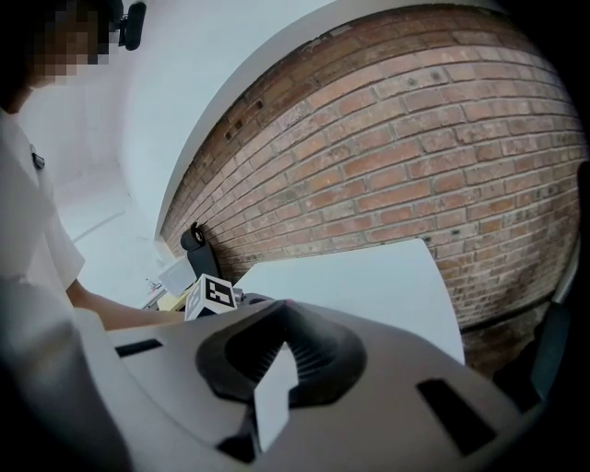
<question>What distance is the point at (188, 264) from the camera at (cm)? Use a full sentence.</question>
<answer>From the viewpoint of this photo, the point at (188, 264) is 103.0 centimetres away.</answer>
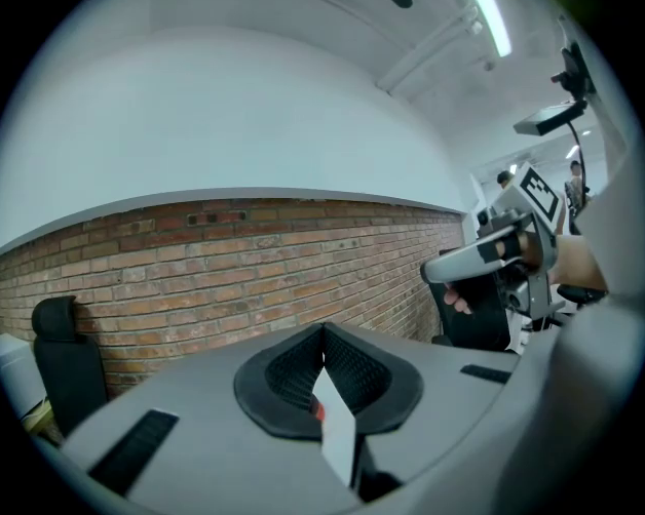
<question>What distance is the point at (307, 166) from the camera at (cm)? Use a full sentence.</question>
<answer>From the viewpoint of this photo, the point at (307, 166) is 54.8 centimetres away.</answer>
